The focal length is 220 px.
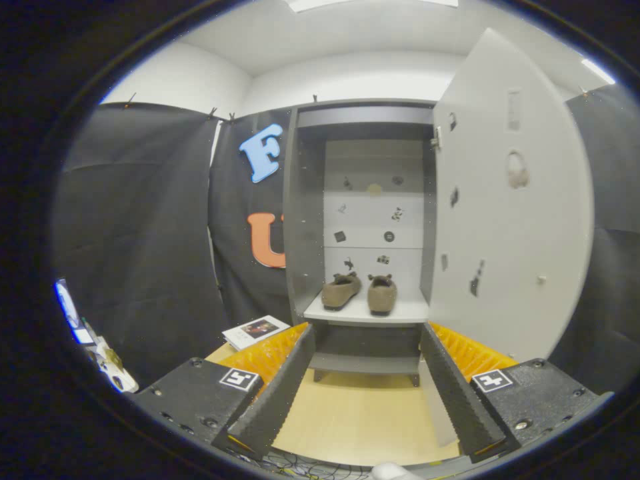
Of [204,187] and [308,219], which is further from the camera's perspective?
[204,187]

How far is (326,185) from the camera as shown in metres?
0.779

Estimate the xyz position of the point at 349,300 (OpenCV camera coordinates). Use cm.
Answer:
(8.7, 22.0, 66.7)

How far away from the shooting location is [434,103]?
415mm

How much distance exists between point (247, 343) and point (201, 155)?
111.1 centimetres

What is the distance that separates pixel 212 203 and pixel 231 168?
0.809 feet

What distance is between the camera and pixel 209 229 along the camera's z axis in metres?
1.146

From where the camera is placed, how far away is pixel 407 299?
65.4 cm

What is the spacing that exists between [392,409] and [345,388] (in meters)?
0.184

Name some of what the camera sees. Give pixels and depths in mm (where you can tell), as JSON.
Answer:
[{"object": "booklet", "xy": [256, 330], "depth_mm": 827}, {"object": "grey shoe cabinet", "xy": [306, 220], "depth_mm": 649}, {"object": "small knob", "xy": [438, 139]}]

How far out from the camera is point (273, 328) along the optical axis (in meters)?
0.848

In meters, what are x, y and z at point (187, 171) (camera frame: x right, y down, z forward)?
(-0.747, -0.426, 0.981)

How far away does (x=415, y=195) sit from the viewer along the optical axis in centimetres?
69.4

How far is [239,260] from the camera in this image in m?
1.118

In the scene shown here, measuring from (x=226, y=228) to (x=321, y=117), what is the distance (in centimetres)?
83.2

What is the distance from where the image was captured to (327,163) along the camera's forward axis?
0.770 m

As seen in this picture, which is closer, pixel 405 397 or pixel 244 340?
pixel 405 397
